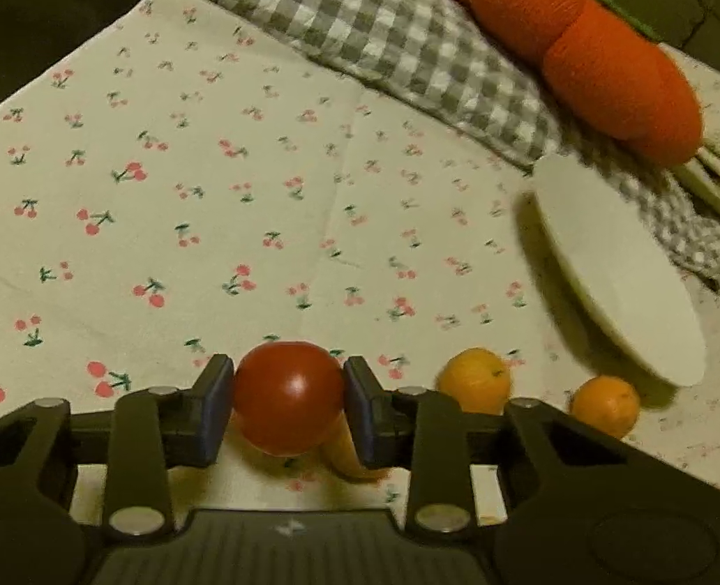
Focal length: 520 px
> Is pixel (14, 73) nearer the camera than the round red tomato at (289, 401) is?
no
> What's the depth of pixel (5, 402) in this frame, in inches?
roughly 5.6 inches
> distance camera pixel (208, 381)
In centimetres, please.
roughly 12.4 centimetres
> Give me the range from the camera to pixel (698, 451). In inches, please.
roughly 13.1 inches
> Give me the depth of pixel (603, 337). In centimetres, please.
roughly 34.0 centimetres
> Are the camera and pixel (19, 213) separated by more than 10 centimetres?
yes
